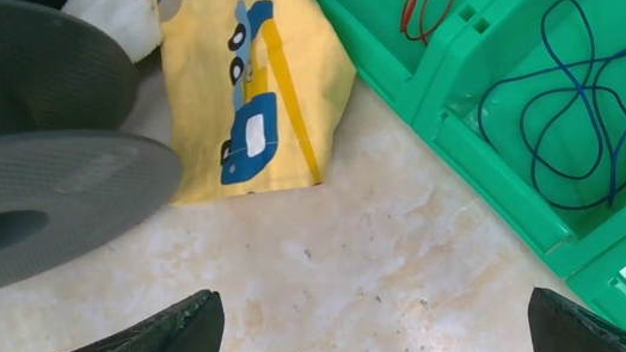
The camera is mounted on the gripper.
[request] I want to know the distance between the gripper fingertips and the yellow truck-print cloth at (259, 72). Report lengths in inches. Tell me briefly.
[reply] Roughly 7.8 inches.
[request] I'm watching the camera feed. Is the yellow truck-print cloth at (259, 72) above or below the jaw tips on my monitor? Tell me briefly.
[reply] In the picture, the yellow truck-print cloth at (259, 72) is above the jaw tips.
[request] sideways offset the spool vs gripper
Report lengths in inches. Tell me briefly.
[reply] From here, 6.2 inches left.
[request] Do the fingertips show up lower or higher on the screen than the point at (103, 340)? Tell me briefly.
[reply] The fingertips are higher in the picture.
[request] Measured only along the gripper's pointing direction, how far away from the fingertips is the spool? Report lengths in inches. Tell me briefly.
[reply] It's 3.2 inches.
